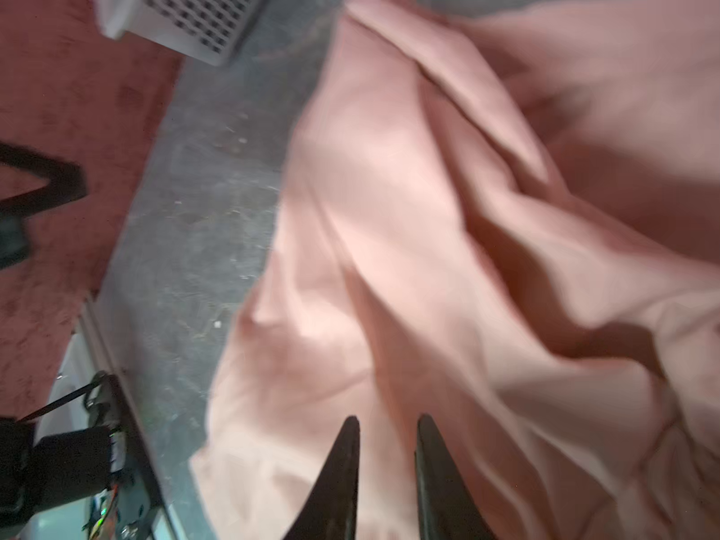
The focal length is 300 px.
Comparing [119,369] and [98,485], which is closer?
[98,485]

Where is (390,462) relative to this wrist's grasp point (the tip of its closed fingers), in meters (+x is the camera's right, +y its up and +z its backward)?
(0.005, -0.015, -0.012)

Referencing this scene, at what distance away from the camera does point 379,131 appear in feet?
0.373

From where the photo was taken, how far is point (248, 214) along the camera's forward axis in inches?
12.03

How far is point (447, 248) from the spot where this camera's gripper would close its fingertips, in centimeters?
6.2

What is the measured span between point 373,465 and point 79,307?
67.6 cm

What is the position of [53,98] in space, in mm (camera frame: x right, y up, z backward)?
(-428, 226, -455)

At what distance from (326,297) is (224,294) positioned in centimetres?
19.3

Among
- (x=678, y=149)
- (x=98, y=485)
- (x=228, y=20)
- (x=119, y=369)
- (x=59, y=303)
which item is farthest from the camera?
(x=59, y=303)

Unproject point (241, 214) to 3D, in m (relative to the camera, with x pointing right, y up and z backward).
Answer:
(-0.117, 0.053, -0.314)

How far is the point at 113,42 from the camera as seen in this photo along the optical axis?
1.535ft

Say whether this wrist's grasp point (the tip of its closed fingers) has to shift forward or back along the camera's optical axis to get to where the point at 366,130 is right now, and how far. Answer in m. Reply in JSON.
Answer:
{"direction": "forward", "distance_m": 0.024}

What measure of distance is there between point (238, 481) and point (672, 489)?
179 millimetres

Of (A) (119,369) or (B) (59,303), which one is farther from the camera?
(B) (59,303)

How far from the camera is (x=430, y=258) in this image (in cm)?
11.5

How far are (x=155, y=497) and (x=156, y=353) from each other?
135 millimetres

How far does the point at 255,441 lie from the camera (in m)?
0.142

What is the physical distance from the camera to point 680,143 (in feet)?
0.353

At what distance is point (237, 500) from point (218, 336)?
15.8cm

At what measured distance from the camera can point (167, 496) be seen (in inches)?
12.20

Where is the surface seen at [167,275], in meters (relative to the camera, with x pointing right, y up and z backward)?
(-0.233, -0.005, -0.391)

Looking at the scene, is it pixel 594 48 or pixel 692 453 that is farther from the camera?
pixel 594 48

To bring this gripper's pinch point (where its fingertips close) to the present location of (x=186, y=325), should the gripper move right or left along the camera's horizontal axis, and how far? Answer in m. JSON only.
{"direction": "left", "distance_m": 0.190}

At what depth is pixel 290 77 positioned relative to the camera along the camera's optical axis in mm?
299

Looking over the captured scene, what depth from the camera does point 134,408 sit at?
382 mm

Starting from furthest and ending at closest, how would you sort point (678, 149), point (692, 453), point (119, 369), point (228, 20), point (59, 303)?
point (59, 303) > point (119, 369) > point (228, 20) > point (678, 149) > point (692, 453)

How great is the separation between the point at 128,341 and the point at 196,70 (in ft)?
1.191
